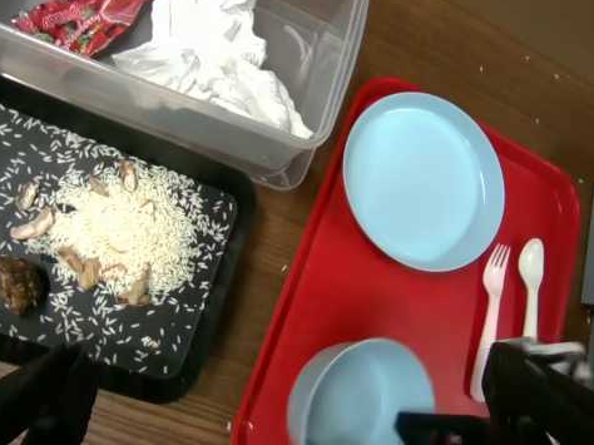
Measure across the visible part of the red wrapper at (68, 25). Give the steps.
Physical size ≈ 9.5 cm
Edge pixels: (15, 25), (130, 25)
Size in the image = 130 − 15 = 115 px
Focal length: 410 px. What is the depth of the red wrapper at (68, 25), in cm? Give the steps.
Depth = focal length × physical size ÷ size in the image = 410 × 9.5 ÷ 115 = 33.9 cm
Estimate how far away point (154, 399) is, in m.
0.30
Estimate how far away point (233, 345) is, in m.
0.35
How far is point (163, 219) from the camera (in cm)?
34.6
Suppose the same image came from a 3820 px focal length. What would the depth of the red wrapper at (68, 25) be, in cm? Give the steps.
Depth = focal length × physical size ÷ size in the image = 3820 × 9.5 ÷ 115 = 315.6 cm
